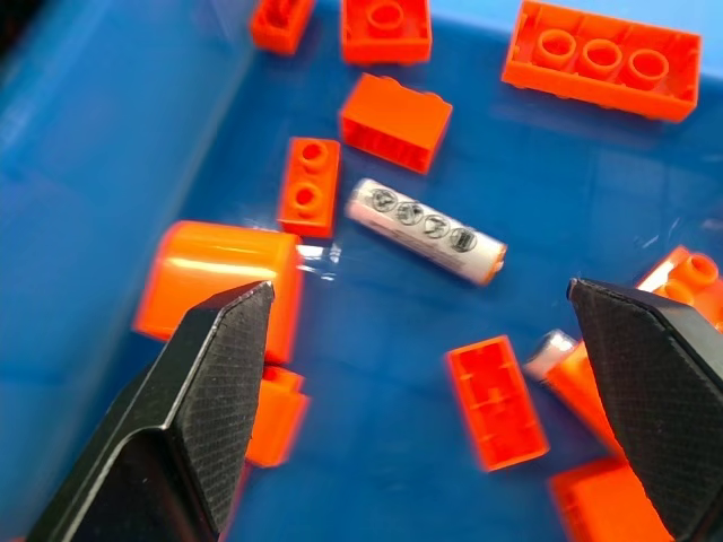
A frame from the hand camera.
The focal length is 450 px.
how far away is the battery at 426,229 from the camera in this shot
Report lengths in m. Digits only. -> 0.145
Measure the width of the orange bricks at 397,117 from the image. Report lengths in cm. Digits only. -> 2.6
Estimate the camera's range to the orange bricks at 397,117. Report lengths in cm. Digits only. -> 15.6
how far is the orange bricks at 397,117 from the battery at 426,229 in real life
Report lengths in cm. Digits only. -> 4.3
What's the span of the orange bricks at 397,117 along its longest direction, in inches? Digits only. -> 1.4
